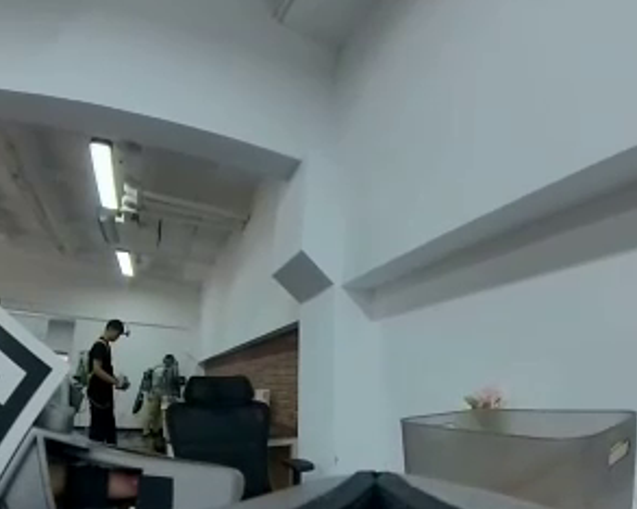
How far does the camera sit from point (161, 85), in m? Roughly is fine. Tell me briefly.
Roughly 1.5 meters from the viewpoint.

How far is point (294, 366) from me, looking through this camera, in m? Roughly is fine. Answer in a sentence.
I'd estimate 2.2 meters.

Estimate depth: point (259, 364). (in m) Roughly is fine. Answer in a sentence.
Its depth is about 3.0 meters.

How much distance separates the camera from point (329, 122), in m? Roughly is fine. Tell me briefly.
Somewhere near 1.9 meters.

Please report the distance between the lens and point (231, 229). (in m) Roughly is fine. Tell me briefly.
4.2 meters.

